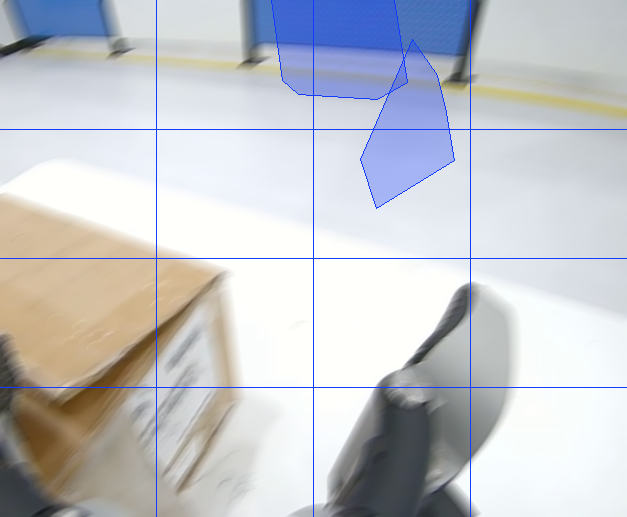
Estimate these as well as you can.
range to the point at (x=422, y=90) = 2.57 meters
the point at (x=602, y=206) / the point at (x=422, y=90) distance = 1.22 meters
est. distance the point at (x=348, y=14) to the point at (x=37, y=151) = 2.10 meters
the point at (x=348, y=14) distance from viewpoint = 2.66 meters
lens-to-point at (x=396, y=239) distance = 1.57 meters
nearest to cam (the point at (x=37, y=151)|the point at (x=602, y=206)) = The point at (x=602, y=206)
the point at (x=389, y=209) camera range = 1.71 meters
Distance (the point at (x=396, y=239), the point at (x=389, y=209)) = 0.18 meters
